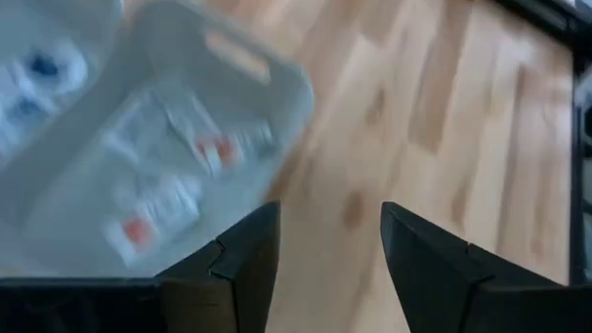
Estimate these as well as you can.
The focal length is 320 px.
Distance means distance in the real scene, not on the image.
How far would I have to move to get from the point at [553, 11] to the point at [259, 192] in a straight line?
54.8 cm.
Distance from the point at [204, 58] to the point at [224, 59]?
1.8 cm.
How far is the point at [479, 261] away from the point at [401, 160]?
27.3 cm.
Are the camera and the point at [259, 192] less than 17 cm apart?
No.
Given the point at [204, 58] and the point at [553, 11], return the one closer to the camera.
The point at [204, 58].
From the camera's viewpoint, is the point at [509, 209] closer in than the point at [479, 261]?
No.
